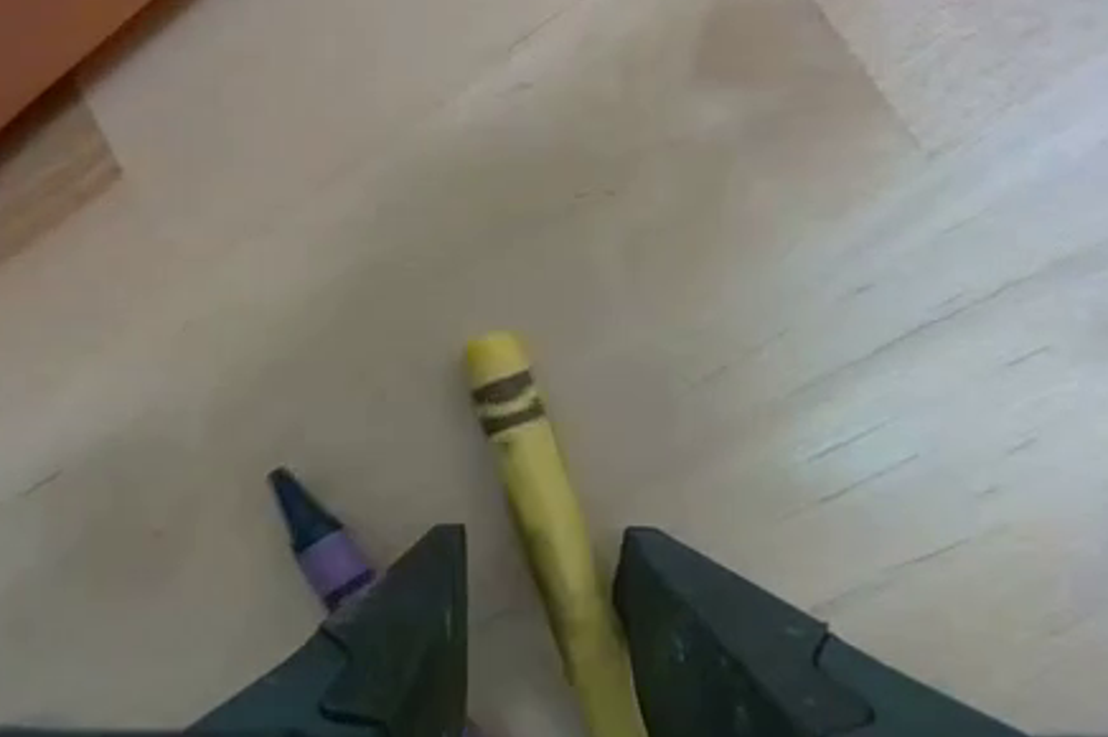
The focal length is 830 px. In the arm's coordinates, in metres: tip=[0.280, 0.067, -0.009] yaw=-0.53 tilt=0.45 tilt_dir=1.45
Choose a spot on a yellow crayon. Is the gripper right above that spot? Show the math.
Yellow crayon: at (552, 519)
Spot straight below the gripper: (550, 562)
Gap right in the image ≈ 0.001 m
Gap up in the image ≈ 0.005 m
Image right, in the arm's axes = (cos(yaw), sin(yaw)) = (cos(-0.53), sin(-0.53)) = (0.863, -0.506)
Image up, in the arm's axes = (-sin(yaw), cos(yaw)) = (0.506, 0.863)
Move = gap right × image right + gap up × image up = 0.001 × (0.863, -0.506) + 0.005 × (0.506, 0.863) = (0.003, 0.004) m
New position = tip + move = (0.280, 0.067) + (0.003, 0.004) = (0.283, 0.071) m
Length of the move = √(0.003² + 0.004²) = 0.005 m
Lined up (within 0.02 m)? 0.005 < 0.02, so yes
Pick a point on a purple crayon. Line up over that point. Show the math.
Purple crayon: at (336, 565)
Spot straight below the gripper: (550, 562)
Gap right in the image ≈ -0.030 m
Gap up in the image ≈ -0.002 m
Image right, in the arm's axes = (cos(yaw), sin(yaw)) = (cos(-0.53), sin(-0.53)) = (0.863, -0.506)
Image up, in the arm's axes = (-sin(yaw), cos(yaw)) = (0.506, 0.863)
Move = gap right × image right + gap up × image up = -0.030 × (0.863, -0.506) + (-0.002) × (0.506, 0.863) = (-0.027, 0.013) m
New position = tip + move = (0.280, 0.067) + (-0.027, 0.013) = (0.253, 0.080) m
Length of the move = √((-0.027)² + 0.013²) = 0.030 m
Lined up already (within 0.02 m)? 0.030 ≥ 0.02, so no
